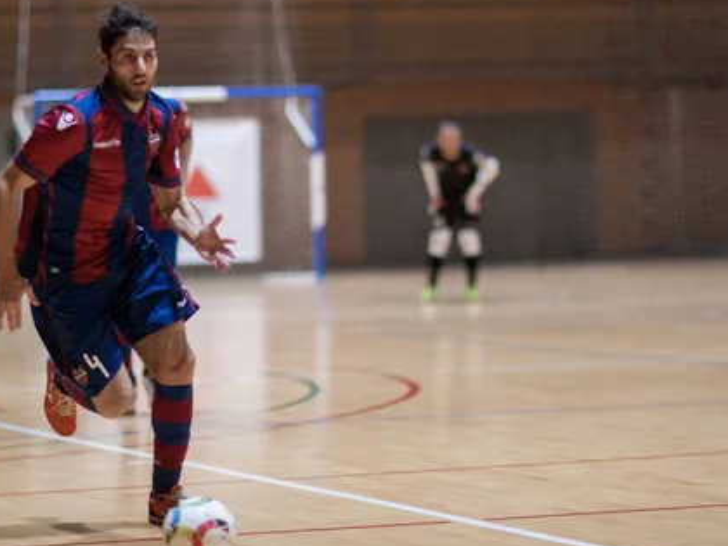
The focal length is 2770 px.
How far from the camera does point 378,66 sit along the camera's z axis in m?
41.6

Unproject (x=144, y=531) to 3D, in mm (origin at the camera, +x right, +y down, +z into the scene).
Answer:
(-775, 913, 9790)

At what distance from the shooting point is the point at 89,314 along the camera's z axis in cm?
990

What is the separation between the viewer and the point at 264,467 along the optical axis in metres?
12.2

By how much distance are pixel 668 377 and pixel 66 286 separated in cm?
838

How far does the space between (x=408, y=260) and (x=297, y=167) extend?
597 centimetres

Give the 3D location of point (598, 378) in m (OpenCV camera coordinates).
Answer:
(1.50, 0.67, 17.73)

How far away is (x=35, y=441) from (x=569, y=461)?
121 inches

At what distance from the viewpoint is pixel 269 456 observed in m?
12.8

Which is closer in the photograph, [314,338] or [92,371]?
[92,371]

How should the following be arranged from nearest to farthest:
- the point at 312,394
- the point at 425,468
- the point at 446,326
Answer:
the point at 425,468 < the point at 312,394 < the point at 446,326

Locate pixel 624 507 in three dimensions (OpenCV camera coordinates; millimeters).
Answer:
(952, 854, 10144)

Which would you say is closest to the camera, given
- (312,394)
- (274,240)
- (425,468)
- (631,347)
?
(425,468)

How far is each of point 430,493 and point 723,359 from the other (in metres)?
8.72

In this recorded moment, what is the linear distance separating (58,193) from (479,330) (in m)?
14.7

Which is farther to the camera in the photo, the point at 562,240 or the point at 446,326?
the point at 562,240

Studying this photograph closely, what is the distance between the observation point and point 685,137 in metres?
44.2

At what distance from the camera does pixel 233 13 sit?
40.2m

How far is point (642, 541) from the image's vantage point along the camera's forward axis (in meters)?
9.02

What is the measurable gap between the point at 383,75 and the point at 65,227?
1242 inches

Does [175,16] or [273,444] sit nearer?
[273,444]

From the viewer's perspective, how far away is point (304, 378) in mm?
18381

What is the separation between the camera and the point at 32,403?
54.4 ft
